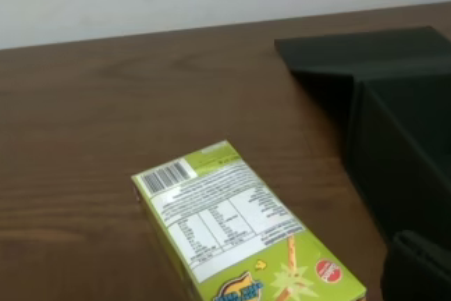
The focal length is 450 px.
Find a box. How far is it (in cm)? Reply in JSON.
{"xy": [274, 290], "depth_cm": 24.2}
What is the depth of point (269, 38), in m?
0.57
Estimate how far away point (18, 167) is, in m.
0.39
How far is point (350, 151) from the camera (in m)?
0.34
